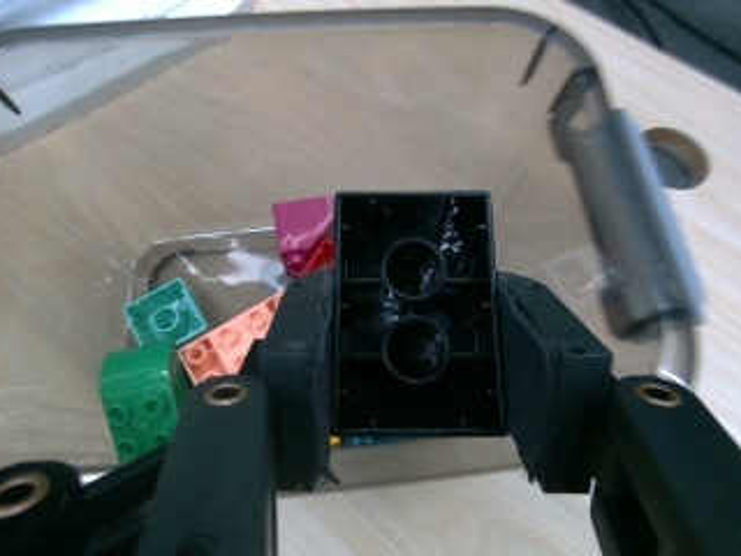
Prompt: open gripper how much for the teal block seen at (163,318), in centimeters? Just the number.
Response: 3.1

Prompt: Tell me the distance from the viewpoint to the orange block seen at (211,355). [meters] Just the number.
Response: 0.241

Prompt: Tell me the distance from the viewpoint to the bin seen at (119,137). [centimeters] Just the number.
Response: 32.0

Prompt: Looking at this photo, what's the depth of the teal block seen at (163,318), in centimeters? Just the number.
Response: 25.0

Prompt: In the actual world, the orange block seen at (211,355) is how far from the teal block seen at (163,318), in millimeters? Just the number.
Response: 33

